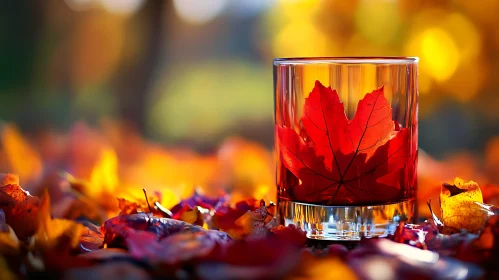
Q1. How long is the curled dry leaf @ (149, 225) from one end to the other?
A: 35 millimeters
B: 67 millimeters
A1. B

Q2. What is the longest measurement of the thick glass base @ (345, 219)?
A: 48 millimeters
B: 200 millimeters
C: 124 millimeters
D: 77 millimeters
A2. D

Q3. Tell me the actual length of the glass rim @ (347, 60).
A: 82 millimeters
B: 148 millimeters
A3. A

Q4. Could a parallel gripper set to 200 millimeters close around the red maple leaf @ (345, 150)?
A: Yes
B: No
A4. A

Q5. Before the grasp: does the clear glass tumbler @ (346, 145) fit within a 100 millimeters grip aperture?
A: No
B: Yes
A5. B

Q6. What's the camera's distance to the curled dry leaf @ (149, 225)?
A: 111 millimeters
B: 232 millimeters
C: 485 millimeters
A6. C

